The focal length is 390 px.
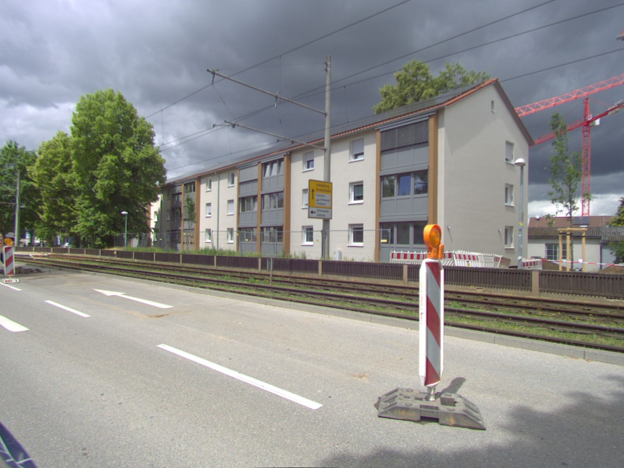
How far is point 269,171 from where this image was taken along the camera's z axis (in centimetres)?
3098

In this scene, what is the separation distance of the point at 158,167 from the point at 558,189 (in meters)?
38.9

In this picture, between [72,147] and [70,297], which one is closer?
[70,297]

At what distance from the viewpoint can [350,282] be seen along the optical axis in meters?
14.0

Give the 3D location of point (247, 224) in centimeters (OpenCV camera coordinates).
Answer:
(-558, -75, 3338)

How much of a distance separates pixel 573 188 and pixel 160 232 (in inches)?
1845

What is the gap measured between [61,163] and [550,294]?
49999 mm

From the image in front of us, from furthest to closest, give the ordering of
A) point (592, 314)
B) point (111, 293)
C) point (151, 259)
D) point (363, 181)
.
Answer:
point (151, 259) → point (363, 181) → point (111, 293) → point (592, 314)

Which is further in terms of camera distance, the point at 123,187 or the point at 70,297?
the point at 123,187

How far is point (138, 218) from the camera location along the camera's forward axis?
1671 inches

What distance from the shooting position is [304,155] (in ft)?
93.5

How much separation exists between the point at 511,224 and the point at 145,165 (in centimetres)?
3628

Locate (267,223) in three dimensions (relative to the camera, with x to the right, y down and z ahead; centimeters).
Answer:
(-359, -82, 3112)

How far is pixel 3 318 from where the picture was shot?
24.8ft

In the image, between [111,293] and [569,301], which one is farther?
[111,293]

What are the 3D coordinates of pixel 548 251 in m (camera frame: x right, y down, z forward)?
(24.06, 1.77, 40.28)

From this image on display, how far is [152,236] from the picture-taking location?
52668 millimetres

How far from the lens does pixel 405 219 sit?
20.9m

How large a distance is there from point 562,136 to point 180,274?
16.6 metres

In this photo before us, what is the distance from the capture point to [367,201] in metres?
23.6

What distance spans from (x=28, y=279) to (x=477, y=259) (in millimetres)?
20169

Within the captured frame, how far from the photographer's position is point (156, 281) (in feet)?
47.9

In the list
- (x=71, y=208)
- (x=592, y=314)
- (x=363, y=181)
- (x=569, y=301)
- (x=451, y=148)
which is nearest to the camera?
(x=592, y=314)
